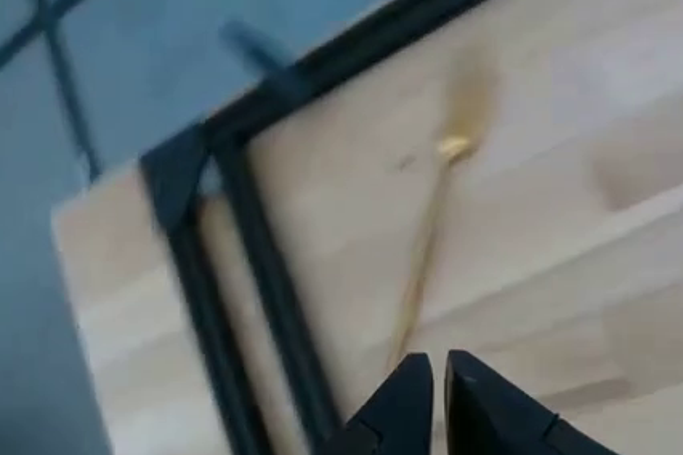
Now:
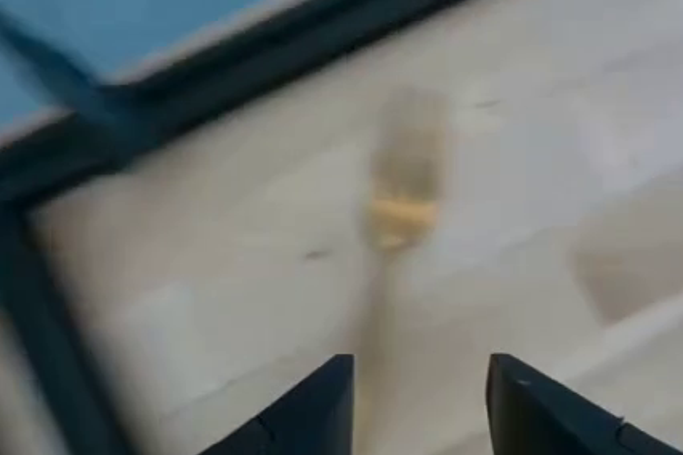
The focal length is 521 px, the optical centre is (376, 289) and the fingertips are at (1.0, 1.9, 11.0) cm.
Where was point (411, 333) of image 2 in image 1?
[465, 215]
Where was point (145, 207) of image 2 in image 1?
[304, 137]
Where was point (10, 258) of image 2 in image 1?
[234, 171]
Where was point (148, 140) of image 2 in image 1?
[307, 95]
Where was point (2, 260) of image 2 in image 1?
[230, 172]
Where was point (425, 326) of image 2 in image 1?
[475, 209]
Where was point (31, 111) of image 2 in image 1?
[245, 82]
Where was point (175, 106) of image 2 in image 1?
[323, 74]
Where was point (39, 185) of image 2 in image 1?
[248, 125]
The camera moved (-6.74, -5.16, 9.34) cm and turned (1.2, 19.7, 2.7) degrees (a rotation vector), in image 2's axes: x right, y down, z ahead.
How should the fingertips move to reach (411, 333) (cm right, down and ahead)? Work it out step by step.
Same point in image 1: (465, 215)
Lens distortion: small
With the camera's turn undone = (465, 215) rotated by (-1.2, -19.7, -2.7) degrees = (281, 226)
Disparity in x = 281 - 411 = -130 px
Pixels from centre = 281 - 376 = -95 px
Depth = (focal length × move right - pixels from centre × move ahead) / disparity = (521 × (-6.74) - (-95) × 9.34) / (-130) = (-3511.54 - (-887.3)) / (-130) = -2624.24 / (-130) = 20.2 cm
Right of the camera = (x - centre x) × depth / focal length = (411 - 376) × 20.2 / 521 = 1.4 cm
Down from the camera = (y - centre y) × depth / focal length = (333 - 289) × 20.2 / 521 = 1.7 cm
Offset = (right, down, depth) - fingertips = (1.4, 1.7, 20.2) - (1.0, 1.9, 11.0) = (0.4, -0.2, 9.2) cm
Between the fingers? no
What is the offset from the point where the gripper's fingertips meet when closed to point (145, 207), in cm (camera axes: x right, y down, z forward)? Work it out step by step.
Same point in image 1: (304, 137)
Lens distortion: small
With the camera's turn undone = (304, 137) rotated by (-1.2, -19.7, -2.7) degrees = (97, 140)
Disparity in y = 140 - 207 = -67 px
Pixels from centre = 140 - 289 = -149 px
Depth = (focal length × move down - pixels from centre × move ahead) / disparity = (521 × (-5.16) - (-149) × 9.34) / (-67) = (-2688.36 - (-1391.66)) / (-67) = -1296.7 / (-67) = 19.4 cm
Right of the camera = (x - centre x) × depth / focal length = (145 - 376) × 19.4 / 521 = -8.6 cm
Down from the camera = (y - centre y) × depth / focal length = (207 - 289) × 19.4 / 521 = -3.1 cm
Offset = (right, down, depth) - fingertips = (-8.6, -3.1, 19.4) - (1.0, 1.9, 11.0) = (-9.6, -5.0, 8.4) cm
Between the fingers? no
